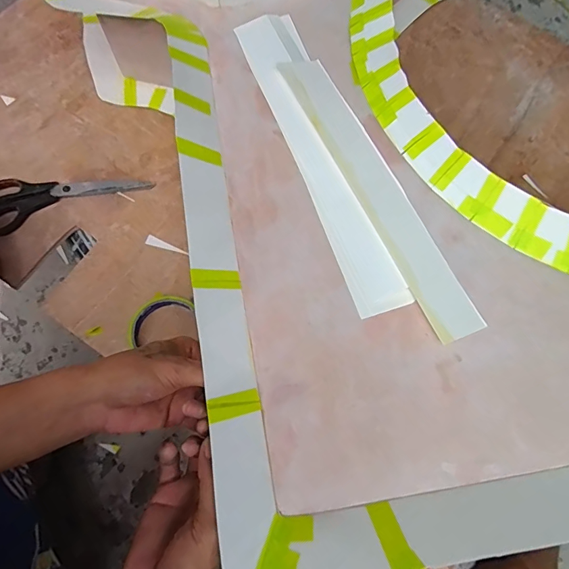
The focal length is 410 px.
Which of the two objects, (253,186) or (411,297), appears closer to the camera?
(411,297)

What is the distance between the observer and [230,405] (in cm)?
32.2

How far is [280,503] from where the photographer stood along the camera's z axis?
315mm

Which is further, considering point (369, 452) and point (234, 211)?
point (234, 211)

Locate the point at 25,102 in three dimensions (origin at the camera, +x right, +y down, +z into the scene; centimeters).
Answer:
(-38.4, -27.0, 61.4)

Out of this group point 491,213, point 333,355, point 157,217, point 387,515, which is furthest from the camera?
point 157,217

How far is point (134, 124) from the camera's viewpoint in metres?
0.602

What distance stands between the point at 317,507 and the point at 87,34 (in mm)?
751

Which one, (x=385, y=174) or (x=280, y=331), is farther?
(x=385, y=174)

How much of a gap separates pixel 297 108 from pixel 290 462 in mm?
348

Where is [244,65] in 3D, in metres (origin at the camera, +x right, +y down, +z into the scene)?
(-0.045, -0.250, 0.472)

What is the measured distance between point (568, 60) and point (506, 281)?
51.8 cm

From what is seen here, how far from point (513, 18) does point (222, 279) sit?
699 millimetres

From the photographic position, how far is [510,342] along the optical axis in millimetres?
357

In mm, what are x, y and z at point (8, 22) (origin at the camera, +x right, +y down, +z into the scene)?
(-442, -420, 664)

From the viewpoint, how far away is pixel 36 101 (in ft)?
2.017

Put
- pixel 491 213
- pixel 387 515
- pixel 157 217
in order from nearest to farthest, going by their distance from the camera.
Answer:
pixel 387 515, pixel 491 213, pixel 157 217

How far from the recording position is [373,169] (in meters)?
0.407

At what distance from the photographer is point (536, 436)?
333mm

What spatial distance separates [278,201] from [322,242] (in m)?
0.061

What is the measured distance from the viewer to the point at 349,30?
1.604ft

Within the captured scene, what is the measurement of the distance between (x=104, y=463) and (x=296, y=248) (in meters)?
0.518

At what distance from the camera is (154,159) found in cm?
58.0
